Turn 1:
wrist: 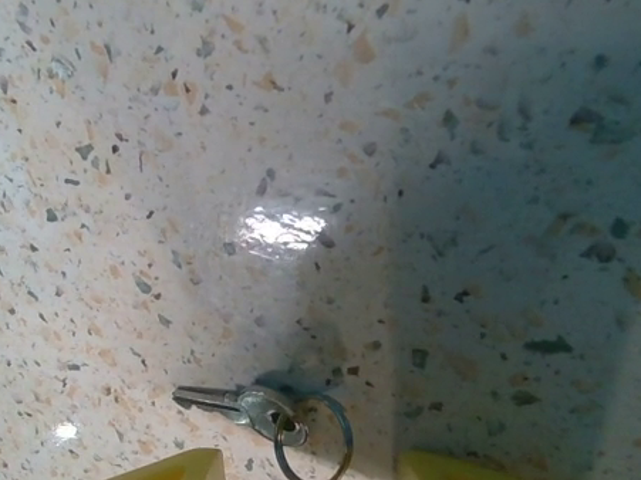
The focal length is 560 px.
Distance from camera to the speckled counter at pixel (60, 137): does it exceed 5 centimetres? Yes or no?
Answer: Yes.
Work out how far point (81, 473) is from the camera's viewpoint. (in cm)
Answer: 13.2 centimetres.
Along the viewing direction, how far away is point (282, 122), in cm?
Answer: 7.8 centimetres.
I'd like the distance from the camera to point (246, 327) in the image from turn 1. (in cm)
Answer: 9.3 centimetres.
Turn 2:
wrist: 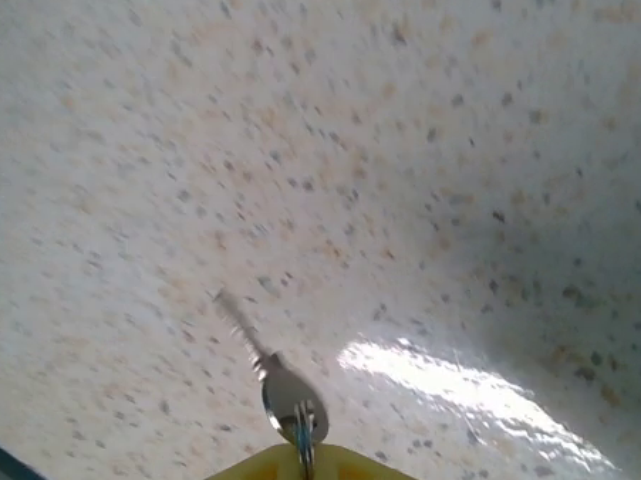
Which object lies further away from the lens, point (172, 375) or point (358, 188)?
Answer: Point (172, 375).
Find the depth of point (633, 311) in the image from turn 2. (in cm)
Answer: 10.1 centimetres.
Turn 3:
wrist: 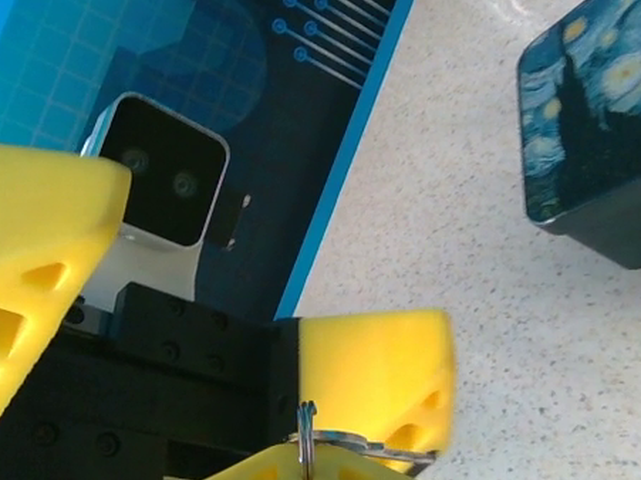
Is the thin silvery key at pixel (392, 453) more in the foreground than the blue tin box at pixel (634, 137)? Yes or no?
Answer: Yes.
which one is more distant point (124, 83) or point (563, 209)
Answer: Point (124, 83).
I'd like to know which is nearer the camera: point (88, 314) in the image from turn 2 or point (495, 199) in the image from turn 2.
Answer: Point (495, 199) in the image from turn 2.
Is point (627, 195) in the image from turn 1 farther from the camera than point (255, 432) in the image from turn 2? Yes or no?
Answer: No.
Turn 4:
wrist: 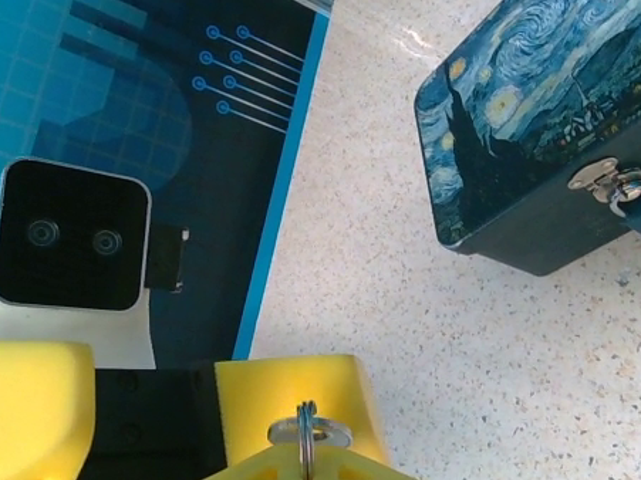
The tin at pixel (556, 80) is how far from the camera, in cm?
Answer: 27.1 centimetres.
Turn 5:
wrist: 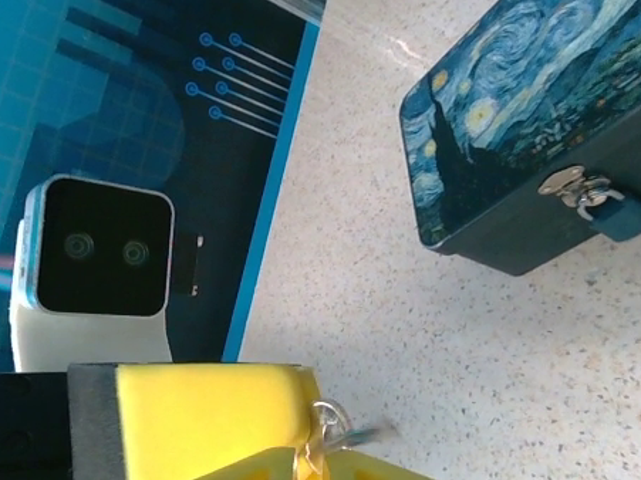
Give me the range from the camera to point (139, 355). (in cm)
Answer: 17.5 centimetres.
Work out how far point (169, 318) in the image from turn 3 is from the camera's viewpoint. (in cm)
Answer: 16.7 centimetres.
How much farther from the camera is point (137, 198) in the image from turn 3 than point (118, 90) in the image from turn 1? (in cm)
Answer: 8.8 centimetres.
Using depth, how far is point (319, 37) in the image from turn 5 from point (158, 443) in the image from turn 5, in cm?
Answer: 73.8 centimetres.
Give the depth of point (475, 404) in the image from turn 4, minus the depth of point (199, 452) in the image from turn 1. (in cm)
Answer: 26.5 centimetres.
